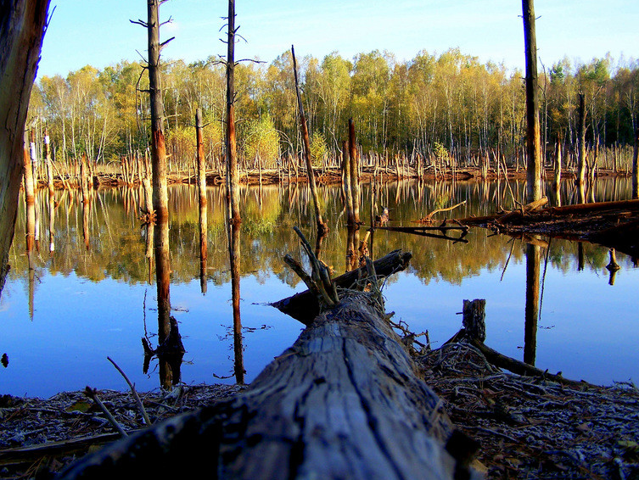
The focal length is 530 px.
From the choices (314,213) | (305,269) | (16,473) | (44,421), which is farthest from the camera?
(314,213)

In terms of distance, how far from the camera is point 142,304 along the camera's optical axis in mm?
6735

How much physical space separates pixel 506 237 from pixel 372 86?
4975 centimetres

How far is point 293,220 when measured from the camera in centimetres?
1727

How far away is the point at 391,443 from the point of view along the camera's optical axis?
1.40 m

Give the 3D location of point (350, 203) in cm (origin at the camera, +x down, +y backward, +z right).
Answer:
(-100, -1478, 87)

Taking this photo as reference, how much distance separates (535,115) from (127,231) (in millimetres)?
11206

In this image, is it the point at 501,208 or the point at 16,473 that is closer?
the point at 16,473

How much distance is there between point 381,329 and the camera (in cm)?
343

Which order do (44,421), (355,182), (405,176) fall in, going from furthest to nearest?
1. (405,176)
2. (355,182)
3. (44,421)

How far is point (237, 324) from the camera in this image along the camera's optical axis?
19.1ft

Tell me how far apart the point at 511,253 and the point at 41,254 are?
9.37 metres

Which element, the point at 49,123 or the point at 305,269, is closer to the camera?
the point at 305,269

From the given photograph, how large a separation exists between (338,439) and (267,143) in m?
45.9

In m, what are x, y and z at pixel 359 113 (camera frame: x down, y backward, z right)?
(-13.62, -56.91, 4.27)

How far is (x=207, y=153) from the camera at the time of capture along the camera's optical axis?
50.2 metres

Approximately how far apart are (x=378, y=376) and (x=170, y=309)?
488 cm

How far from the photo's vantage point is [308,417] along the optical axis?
1.49 metres

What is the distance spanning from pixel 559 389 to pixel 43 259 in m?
9.87

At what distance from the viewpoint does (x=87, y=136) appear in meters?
49.7

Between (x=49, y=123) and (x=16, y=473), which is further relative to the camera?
(x=49, y=123)

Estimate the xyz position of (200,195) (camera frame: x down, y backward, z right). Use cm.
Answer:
(-133, -1576, -354)

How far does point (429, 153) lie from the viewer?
170 ft
